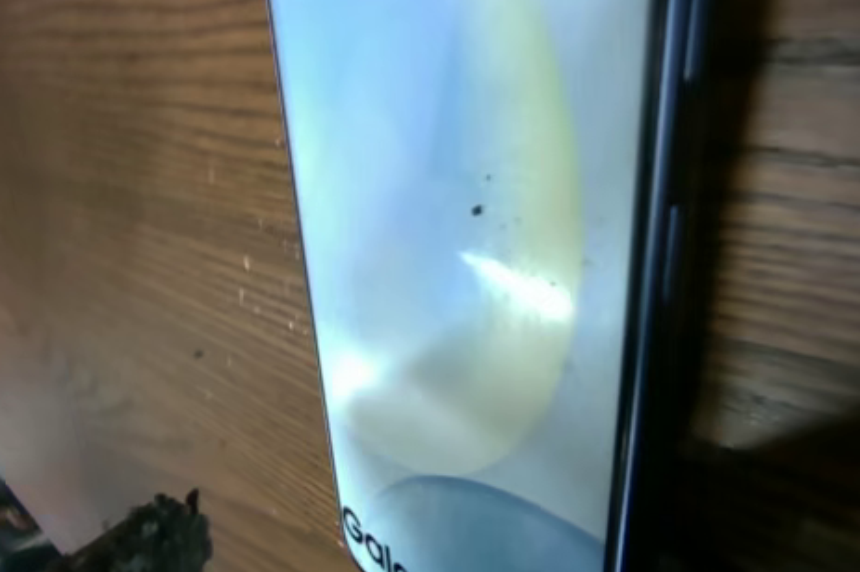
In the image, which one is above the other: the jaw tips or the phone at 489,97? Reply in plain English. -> The phone at 489,97 appears above the jaw tips in the image.
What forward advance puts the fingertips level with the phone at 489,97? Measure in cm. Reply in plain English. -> Ignoring sideways offset, the phone at 489,97 is ahead of the fingertips along the gripper's pointing direction by 0.6 centimeters.
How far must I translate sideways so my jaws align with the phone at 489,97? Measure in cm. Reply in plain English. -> The off-center distance of the phone at 489,97 from the gripper centerline is 0.9 centimeters to the right.
